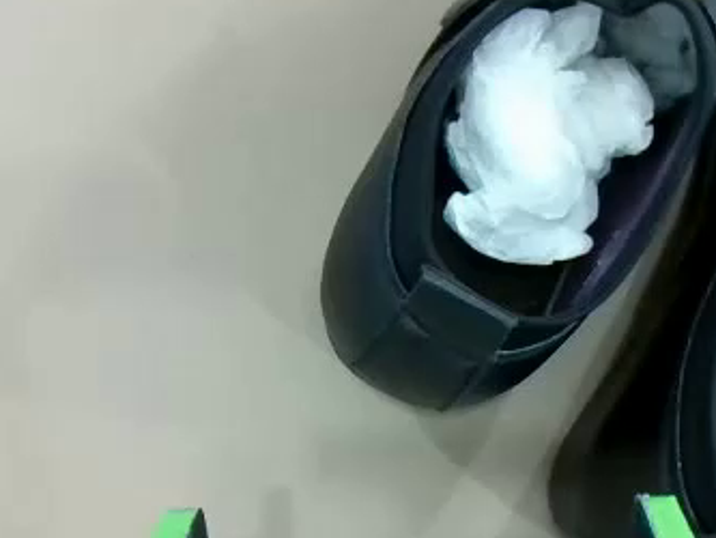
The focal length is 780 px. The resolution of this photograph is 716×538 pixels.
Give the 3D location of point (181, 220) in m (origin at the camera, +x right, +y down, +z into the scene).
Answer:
(-0.061, -0.017, 0.264)

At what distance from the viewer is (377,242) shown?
19.5cm

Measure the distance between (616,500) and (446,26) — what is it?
14.6 centimetres

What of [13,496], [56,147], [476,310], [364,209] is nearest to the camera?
[476,310]

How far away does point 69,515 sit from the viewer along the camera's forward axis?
242 mm

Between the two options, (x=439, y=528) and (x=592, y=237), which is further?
(x=439, y=528)

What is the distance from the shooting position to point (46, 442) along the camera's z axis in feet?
0.806

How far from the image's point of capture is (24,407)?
0.247 meters

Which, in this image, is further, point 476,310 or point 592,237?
point 592,237

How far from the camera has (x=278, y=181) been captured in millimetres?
270

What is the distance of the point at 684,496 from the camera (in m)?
0.176

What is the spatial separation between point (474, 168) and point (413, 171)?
0.027 metres

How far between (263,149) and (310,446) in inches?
4.07

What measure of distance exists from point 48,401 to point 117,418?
25 mm

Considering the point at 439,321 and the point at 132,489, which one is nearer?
the point at 439,321

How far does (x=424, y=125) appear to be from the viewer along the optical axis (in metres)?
0.200

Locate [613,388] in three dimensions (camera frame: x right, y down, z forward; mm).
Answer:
(84, 39, 245)

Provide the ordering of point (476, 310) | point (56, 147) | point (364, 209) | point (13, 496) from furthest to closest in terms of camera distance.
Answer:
point (56, 147)
point (13, 496)
point (364, 209)
point (476, 310)

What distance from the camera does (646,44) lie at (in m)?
0.210

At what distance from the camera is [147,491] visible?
0.246 metres

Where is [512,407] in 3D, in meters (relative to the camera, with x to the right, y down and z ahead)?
(0.053, 0.048, 0.263)

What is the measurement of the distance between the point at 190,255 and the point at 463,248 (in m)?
0.099

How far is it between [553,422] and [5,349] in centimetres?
19.2
